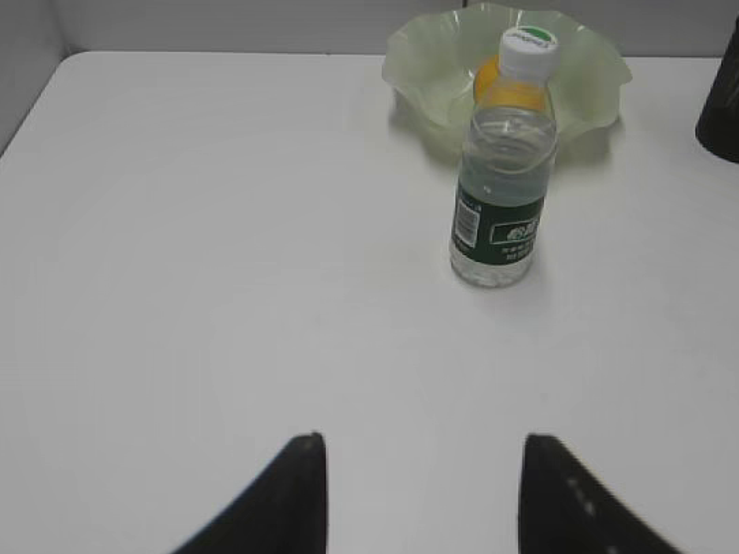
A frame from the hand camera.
**Guess the length of the bottle. I need it in millimetres. Digits only.**
171

**I'm about to grab the bottle. How wide is it, in millimetres? Digits only.**
54

**So how far away from us is the bottle in this picture, in millimetres? Digits only.**
393

